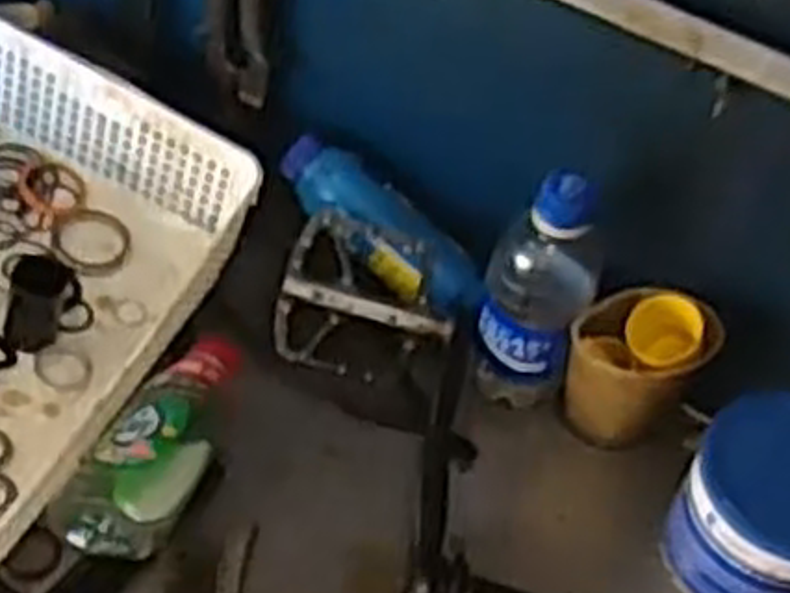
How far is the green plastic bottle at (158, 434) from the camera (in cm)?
76.9
